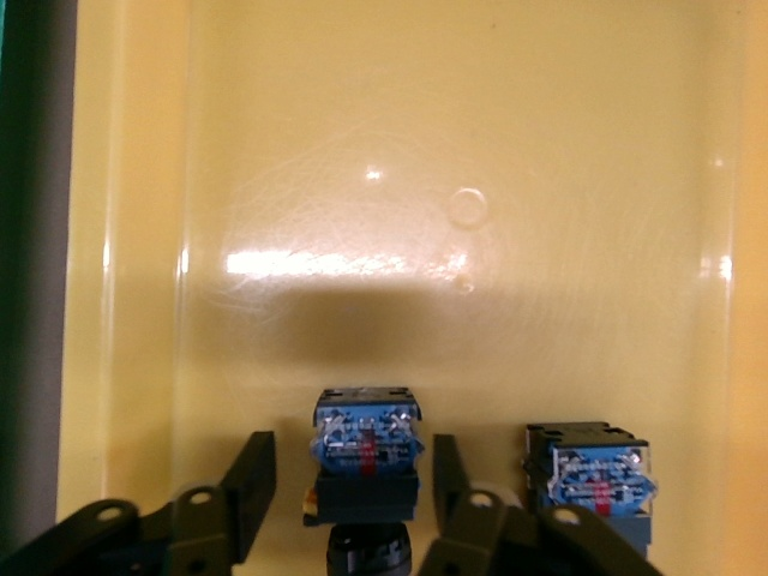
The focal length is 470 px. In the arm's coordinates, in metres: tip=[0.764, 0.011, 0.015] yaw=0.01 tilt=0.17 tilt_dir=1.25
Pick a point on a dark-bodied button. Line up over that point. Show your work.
Dark-bodied button: at (367, 450)
Going straight down, the gripper lands at: (356, 458)
Offset right in the image: about 0.004 m
Offset up in the image: about 0.008 m
Image right, in the arm's axes = (cos(yaw), sin(yaw)) = (cos(0.01), sin(0.01)) = (1.000, 0.010)
Image up, in the arm's axes = (-sin(yaw), cos(yaw)) = (-0.010, 1.000)
Move = offset right * image right + offset up * image up = 0.004 * (1.000, 0.010) + 0.008 * (-0.010, 1.000) = (0.004, 0.008) m
Target = tip + move = (0.764, 0.011) + (0.004, 0.008) = (0.768, 0.019) m
Distance to move = sqrt(0.004^2 + 0.008^2) = 0.009 m
Lined up before the move (within 0.02 m)? 0.009 < 0.02, so yes
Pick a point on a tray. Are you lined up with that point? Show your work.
Tray: at (360, 180)
Going straight down, the gripper lands at: (356, 458)
Offset right in the image: about 0.003 m
Offset up in the image: about 0.103 m
Image right, in the arm's axes = (cos(yaw), sin(yaw)) = (cos(0.01), sin(0.01)) = (1.000, 0.010)
Image up, in the arm's axes = (-sin(yaw), cos(yaw)) = (-0.010, 1.000)
Move = offset right * image right + offset up * image up = 0.003 * (1.000, 0.010) + 0.103 * (-0.010, 1.000) = (0.002, 0.103) m
Target = tip + move = (0.764, 0.011) + (0.002, 0.103) = (0.766, 0.114) m
Distance to move = sqrt(0.002^2 + 0.103^2) = 0.103 m
Lined up (within 0.02 m)? 0.103 >= 0.02, so no
